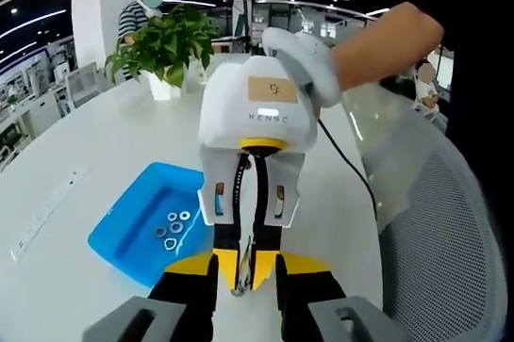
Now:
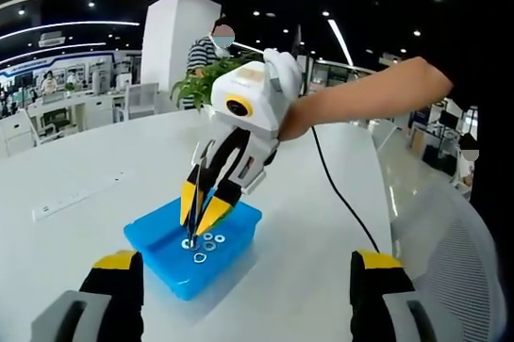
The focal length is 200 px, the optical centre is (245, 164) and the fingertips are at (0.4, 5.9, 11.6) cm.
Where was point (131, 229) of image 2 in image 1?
[95, 237]
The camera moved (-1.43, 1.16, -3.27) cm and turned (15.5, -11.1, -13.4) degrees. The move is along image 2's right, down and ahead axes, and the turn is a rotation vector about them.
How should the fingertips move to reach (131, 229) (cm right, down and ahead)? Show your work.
In image 1: (95, 237)
Lens distortion: too large to triangulate
Estimated depth ≈ 22.7 cm
Right of the camera ≈ -15.4 cm
Down from the camera ≈ 8.7 cm
From the fingertips = (right, down, depth) - fingertips = (-15.4, 8.7, 22.7) - (0.4, 5.9, 11.6) = (-15.8, 2.8, 11.1) cm
Is that point where the fingertips would close? no
